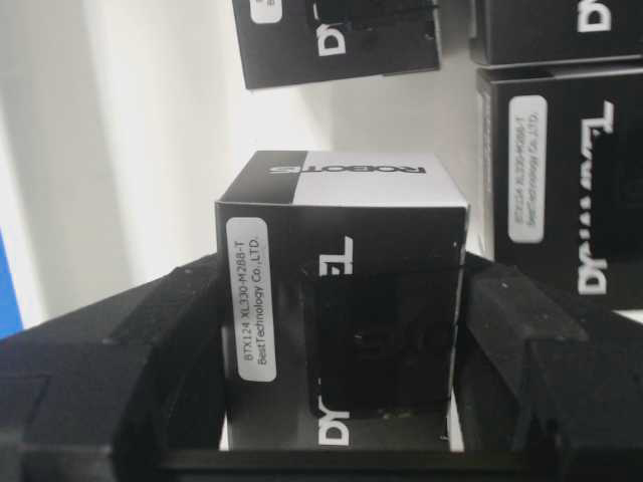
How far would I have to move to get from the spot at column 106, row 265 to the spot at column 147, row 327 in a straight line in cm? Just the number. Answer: 14.7
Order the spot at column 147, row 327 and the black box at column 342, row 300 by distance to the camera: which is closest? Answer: spot at column 147, row 327
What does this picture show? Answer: A gripper's dark jaws are around a small black box with a white label, with more boxes like it lying nearby on a pale surface.
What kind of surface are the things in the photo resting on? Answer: They are resting on a plain, whitish surface.
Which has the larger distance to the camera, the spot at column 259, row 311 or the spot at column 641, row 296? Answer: spot at column 641, row 296
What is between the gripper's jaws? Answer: A small black box
